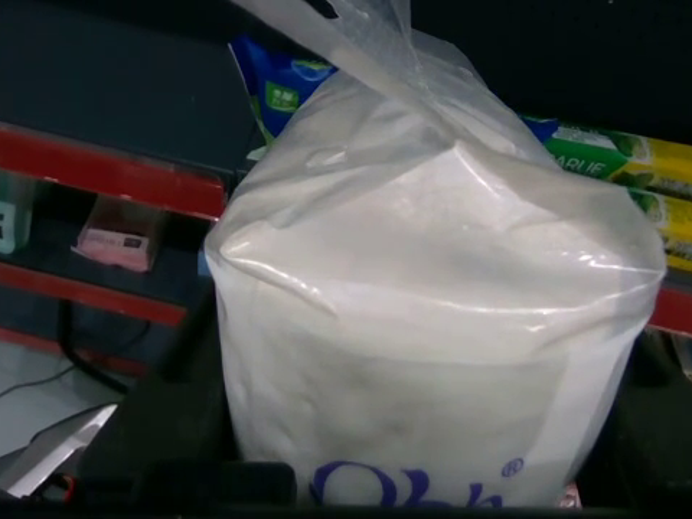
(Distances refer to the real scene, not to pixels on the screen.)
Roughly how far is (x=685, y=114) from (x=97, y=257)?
820mm

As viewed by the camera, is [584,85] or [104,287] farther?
[104,287]

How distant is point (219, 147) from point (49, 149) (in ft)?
0.47

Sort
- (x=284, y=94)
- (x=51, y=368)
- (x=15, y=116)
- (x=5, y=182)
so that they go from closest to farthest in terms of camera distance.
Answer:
(x=284, y=94) < (x=15, y=116) < (x=5, y=182) < (x=51, y=368)

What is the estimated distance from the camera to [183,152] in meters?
0.41

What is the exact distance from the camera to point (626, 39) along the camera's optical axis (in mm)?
494

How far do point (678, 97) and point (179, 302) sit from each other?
0.72 meters

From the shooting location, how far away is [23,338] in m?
1.23

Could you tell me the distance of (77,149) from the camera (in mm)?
405

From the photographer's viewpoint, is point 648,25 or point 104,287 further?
point 104,287

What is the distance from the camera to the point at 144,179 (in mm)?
408

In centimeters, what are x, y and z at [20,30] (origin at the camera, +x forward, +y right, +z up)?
(44.7, -30.4, 21.3)

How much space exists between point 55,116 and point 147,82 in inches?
3.22

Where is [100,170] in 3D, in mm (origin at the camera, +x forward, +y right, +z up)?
(411, -212, 76)

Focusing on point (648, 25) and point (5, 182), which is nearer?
point (648, 25)

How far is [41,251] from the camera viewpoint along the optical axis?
79.9 centimetres

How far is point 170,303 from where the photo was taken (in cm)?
78.1

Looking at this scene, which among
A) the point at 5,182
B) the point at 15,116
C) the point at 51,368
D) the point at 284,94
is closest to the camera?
the point at 284,94

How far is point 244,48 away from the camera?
296mm

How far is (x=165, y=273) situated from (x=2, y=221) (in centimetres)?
26.4

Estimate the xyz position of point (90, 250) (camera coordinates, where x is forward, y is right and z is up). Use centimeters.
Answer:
(76.8, -41.2, 1.5)

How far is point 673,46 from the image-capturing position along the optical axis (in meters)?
0.49

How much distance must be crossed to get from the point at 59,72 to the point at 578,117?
1.601ft
